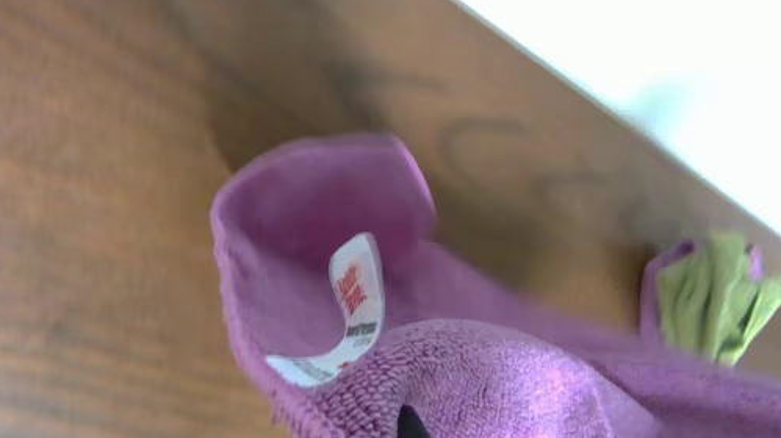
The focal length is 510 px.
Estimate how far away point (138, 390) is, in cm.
25.4
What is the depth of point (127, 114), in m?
0.251
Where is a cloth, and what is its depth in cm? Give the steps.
Position in the image: (714, 301)
Endpoints: (669, 343), (747, 243)
Span in the image = √((747 - 669)² + (343 - 243)²) = 127 px
Real span ≈ 11.9 cm
Depth = focal length · real span / span in the image = 510 · 11.9 / 127 = 47.8 cm
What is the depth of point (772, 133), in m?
0.508
